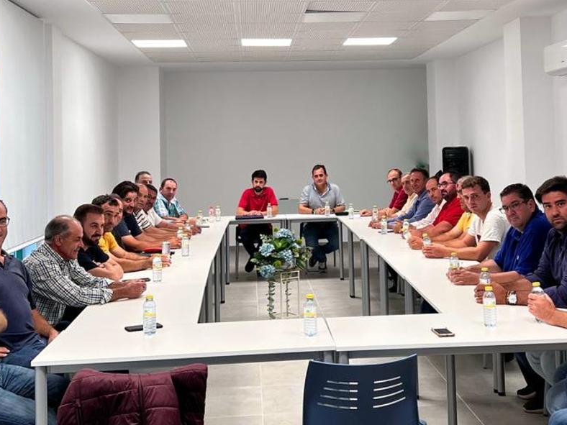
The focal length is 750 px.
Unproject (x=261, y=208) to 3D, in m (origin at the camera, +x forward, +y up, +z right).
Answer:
(9.78, 0.06, -0.28)

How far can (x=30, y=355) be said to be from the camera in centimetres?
351

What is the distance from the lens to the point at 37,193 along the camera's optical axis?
7.53m

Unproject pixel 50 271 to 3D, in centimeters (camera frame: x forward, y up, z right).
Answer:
(388, -30, -119)

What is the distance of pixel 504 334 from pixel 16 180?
16.9 ft

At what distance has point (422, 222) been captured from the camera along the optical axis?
25.3ft

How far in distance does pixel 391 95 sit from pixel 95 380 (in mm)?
10585

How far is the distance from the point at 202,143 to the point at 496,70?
491cm

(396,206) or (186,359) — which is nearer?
(186,359)

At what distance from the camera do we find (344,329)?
125 inches

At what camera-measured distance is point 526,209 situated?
431 cm

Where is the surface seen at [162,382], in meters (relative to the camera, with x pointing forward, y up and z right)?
(2.26, -0.50, -0.36)

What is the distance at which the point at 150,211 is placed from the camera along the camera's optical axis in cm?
834

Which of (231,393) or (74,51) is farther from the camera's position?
(74,51)

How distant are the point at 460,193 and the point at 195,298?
8.07ft

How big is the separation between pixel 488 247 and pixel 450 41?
196 inches

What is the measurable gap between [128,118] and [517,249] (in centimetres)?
818

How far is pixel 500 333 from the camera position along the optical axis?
3.01 meters

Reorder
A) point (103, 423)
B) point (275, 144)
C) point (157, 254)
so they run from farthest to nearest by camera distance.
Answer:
point (275, 144) → point (157, 254) → point (103, 423)

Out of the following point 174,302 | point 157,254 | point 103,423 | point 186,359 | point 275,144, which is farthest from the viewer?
point 275,144

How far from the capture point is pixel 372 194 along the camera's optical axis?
12354 millimetres

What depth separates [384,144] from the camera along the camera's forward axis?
484 inches

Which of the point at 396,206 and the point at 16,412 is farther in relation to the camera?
the point at 396,206
